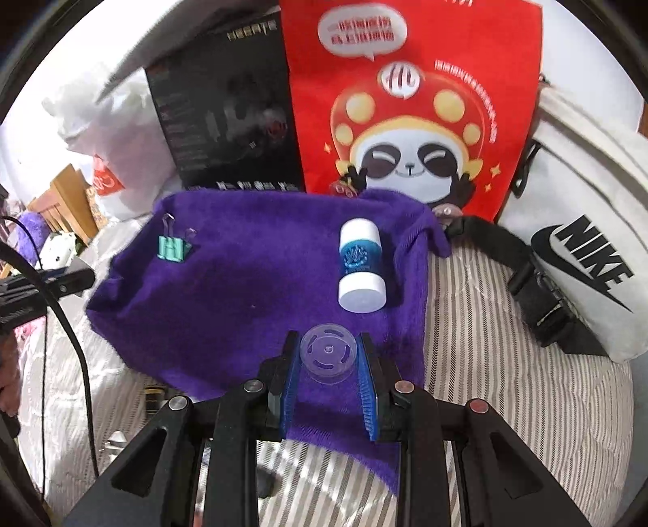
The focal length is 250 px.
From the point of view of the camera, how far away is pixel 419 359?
0.460 ft

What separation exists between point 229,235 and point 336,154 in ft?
0.488

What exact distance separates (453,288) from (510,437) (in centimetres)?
18.1

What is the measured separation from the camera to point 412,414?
0.197 feet

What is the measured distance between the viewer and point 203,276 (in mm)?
233

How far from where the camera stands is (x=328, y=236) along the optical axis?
248 mm

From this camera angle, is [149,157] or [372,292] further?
[149,157]

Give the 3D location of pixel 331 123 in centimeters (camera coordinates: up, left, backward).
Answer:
(14.3, -0.2, -20.5)

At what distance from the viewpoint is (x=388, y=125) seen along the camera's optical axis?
190 mm

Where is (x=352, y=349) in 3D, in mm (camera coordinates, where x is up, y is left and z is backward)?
(-34, -11, -111)

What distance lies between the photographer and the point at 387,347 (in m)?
0.176

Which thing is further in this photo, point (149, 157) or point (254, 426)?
point (149, 157)

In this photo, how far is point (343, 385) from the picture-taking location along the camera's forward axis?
0.532 feet

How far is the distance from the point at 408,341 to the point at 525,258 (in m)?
0.148

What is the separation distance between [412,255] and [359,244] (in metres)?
0.047

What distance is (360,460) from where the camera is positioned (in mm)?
125
